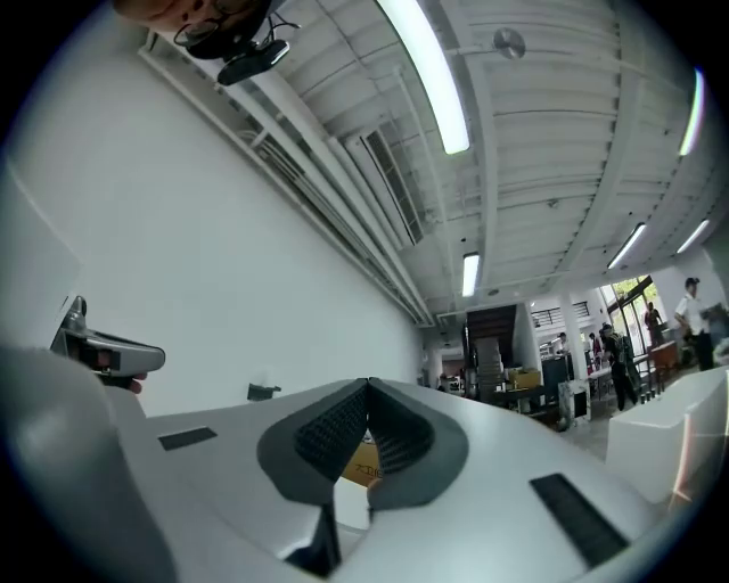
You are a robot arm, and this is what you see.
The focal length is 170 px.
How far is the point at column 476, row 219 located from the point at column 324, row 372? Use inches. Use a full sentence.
distance from the point at column 476, row 219 to the point at column 324, row 372 is roughly 88.8 in
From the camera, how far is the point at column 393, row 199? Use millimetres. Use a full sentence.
The point at column 393, row 199 has a depth from the camera of 1360 mm.
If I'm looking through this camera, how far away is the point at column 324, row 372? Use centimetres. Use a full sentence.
The camera is separated from the point at column 324, row 372 by 133.3 cm.
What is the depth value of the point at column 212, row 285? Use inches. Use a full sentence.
The point at column 212, row 285 appears at a camera distance of 28.2 in.
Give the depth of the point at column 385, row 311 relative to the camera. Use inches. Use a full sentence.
The depth of the point at column 385, row 311 is 107.2 in.
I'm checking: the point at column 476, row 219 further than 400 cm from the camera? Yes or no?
No.
